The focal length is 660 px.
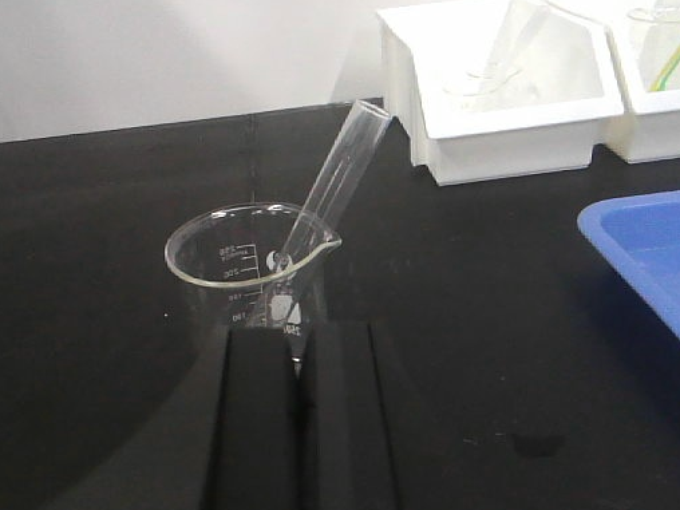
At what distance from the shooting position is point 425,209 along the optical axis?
53.1cm

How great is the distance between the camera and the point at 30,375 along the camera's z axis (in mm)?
392

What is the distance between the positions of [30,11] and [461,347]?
598 millimetres

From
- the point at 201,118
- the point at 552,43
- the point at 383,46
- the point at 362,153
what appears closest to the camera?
the point at 362,153

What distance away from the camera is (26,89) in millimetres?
730

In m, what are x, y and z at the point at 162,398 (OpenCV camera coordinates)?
(-0.098, 0.079, 0.368)

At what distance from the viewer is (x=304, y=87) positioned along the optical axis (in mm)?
771

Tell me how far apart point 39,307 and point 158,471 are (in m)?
0.422

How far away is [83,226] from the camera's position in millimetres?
553

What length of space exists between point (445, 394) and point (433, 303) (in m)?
0.079

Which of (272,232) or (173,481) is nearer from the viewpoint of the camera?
(173,481)

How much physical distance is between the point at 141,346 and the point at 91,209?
222 mm

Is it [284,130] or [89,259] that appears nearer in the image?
[89,259]

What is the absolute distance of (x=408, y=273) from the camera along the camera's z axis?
0.455m

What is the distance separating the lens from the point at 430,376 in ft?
1.211

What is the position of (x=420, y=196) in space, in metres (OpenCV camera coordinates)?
(0.067, -0.049, 0.553)

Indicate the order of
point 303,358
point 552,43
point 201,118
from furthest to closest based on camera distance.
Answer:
point 201,118, point 552,43, point 303,358

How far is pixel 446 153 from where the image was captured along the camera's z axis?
543 millimetres

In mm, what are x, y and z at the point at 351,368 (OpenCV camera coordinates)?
(2, 17, 99)

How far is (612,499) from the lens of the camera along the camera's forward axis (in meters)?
0.299

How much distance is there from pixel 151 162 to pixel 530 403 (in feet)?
1.516

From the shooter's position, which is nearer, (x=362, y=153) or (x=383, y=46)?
(x=362, y=153)

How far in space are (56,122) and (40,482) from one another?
1.770ft
